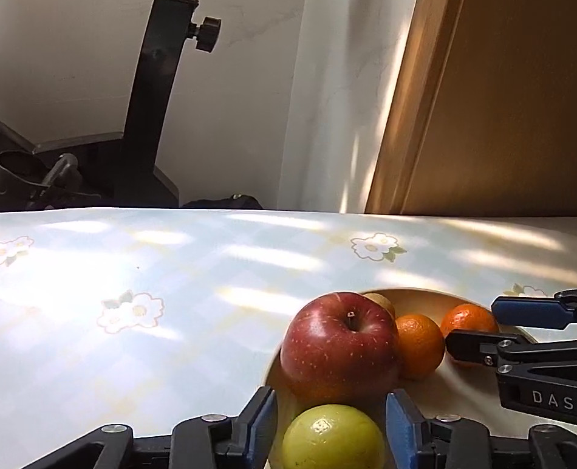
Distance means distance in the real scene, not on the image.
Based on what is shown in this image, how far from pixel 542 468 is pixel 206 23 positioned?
0.660 meters

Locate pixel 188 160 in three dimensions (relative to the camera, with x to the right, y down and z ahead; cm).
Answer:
(-23.1, -17.2, 102.7)

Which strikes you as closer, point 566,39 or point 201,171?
point 566,39

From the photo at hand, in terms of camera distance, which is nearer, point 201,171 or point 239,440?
point 239,440

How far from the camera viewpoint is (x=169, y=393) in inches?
9.55

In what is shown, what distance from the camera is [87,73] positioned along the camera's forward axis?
0.861 meters

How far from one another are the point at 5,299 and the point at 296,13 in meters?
0.800

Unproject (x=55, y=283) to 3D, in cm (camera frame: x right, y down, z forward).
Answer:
(-17.2, 3.1, 30.3)

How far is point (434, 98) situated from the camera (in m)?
0.385

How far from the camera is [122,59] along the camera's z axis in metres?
0.863

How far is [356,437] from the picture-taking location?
0.599 feet

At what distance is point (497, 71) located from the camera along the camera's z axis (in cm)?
37.0

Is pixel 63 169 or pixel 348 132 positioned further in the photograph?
pixel 348 132

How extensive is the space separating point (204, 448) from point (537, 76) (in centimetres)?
43.5

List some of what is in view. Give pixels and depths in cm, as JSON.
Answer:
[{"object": "flowered tablecloth", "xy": [34, 318], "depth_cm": 27.4}]

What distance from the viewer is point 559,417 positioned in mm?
153

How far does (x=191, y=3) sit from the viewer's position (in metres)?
0.578

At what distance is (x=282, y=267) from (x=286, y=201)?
0.725 metres
